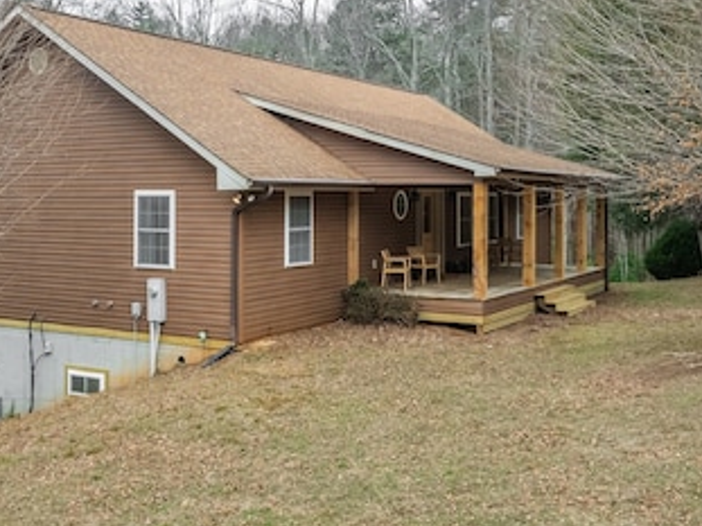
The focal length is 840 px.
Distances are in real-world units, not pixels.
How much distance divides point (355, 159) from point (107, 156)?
4.22 m

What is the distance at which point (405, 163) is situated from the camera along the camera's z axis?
14508 mm

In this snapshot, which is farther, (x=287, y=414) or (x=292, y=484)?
(x=287, y=414)

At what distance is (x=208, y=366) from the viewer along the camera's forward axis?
39.0ft

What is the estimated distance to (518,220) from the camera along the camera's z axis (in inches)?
847

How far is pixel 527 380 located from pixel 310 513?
4822 millimetres

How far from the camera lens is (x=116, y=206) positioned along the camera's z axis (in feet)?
44.5

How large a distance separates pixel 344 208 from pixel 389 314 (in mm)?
2037

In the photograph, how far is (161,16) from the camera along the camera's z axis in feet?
123

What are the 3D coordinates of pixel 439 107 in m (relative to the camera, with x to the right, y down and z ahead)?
(2.65, -4.71, 24.93)

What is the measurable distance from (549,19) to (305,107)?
5003mm

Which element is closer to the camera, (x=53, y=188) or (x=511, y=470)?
(x=511, y=470)

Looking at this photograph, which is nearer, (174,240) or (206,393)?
(206,393)

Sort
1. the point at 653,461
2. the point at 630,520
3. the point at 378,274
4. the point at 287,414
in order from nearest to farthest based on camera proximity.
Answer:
the point at 630,520 < the point at 653,461 < the point at 287,414 < the point at 378,274

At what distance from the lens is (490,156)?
51.5ft

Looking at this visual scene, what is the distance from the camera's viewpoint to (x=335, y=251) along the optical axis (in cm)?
1450

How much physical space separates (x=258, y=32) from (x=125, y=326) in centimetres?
2818

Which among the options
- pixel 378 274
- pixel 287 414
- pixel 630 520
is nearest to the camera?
pixel 630 520

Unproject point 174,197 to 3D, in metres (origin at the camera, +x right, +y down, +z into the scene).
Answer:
(-2.72, -1.03, 12.93)

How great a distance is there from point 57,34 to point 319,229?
5.25 meters

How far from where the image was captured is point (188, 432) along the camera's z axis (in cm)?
885

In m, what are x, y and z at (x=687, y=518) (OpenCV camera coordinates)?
(2.32, 1.74, 5.96)

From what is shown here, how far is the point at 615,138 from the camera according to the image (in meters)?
13.5
